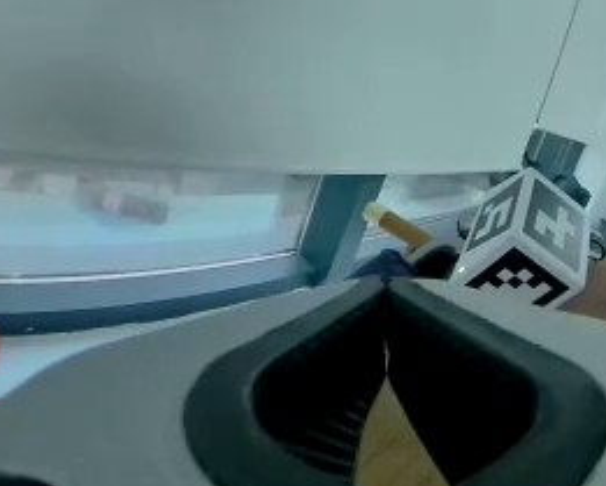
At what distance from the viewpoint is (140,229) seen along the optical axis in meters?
0.867

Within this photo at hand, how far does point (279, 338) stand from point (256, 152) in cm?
44.2

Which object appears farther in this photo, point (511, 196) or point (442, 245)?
point (442, 245)

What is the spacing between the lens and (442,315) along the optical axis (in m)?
0.087

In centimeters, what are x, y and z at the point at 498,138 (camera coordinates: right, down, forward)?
(60.4, -29.6, 95.2)

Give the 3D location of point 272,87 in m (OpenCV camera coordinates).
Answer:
(-0.047, -0.205, 0.448)

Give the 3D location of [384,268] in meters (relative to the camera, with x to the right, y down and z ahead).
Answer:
(0.074, 0.025, 0.332)

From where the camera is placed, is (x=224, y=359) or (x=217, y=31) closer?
(x=224, y=359)

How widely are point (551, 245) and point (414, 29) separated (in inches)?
19.63

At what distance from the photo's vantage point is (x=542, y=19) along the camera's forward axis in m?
0.758

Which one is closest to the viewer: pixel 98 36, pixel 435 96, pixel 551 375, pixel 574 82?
pixel 551 375

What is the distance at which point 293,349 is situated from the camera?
0.080 metres

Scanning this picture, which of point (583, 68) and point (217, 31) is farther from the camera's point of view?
point (583, 68)

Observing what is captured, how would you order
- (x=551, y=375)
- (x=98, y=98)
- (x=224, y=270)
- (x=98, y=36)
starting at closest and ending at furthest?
(x=551, y=375)
(x=98, y=36)
(x=98, y=98)
(x=224, y=270)

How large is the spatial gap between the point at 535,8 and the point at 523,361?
3.648 ft

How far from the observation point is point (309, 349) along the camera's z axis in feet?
0.276

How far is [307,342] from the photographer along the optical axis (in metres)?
0.083

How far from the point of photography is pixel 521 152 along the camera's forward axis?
1.150 m

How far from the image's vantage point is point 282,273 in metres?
0.873

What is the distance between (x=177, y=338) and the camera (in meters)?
0.086

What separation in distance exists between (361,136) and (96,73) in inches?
16.62

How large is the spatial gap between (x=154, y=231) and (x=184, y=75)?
1.829 ft

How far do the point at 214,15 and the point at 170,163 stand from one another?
19.1cm
